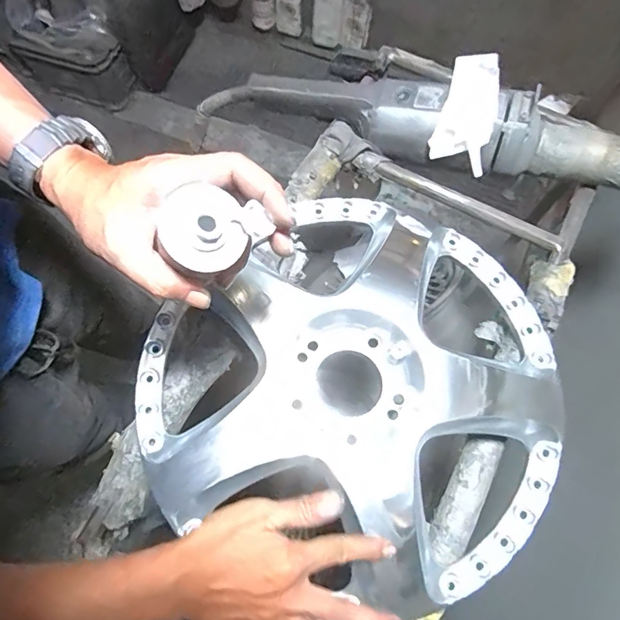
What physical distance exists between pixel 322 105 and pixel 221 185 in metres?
0.374

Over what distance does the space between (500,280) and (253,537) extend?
1.236ft

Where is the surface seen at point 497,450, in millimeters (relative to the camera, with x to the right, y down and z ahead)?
(196, 148, 483)

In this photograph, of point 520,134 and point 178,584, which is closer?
point 178,584

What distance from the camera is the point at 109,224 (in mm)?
293

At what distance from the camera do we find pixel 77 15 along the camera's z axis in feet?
4.437

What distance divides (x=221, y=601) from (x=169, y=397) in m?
0.216

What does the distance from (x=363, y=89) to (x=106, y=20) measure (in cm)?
112.8

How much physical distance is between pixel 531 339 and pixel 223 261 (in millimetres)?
370

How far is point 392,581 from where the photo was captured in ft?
1.570

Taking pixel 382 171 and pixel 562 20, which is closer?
pixel 382 171

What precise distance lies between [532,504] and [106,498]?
425mm

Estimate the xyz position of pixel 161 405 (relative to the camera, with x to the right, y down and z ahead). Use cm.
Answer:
(-15.8, 10.2, 47.7)

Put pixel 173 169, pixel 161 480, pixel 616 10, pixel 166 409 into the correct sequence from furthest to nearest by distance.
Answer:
pixel 616 10 > pixel 166 409 > pixel 161 480 > pixel 173 169

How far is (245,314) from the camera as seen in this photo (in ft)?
1.527

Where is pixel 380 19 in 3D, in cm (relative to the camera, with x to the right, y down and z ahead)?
(22.1, -92.0, 150.0)

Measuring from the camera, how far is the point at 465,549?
17.70 inches

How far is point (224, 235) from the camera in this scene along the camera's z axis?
11.31 inches

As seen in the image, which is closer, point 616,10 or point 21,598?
point 21,598

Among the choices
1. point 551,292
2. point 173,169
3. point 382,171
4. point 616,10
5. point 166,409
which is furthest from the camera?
point 616,10

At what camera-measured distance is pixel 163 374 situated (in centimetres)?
49.0

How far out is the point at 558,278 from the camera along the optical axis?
21.62 inches

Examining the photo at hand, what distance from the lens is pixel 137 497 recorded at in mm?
466
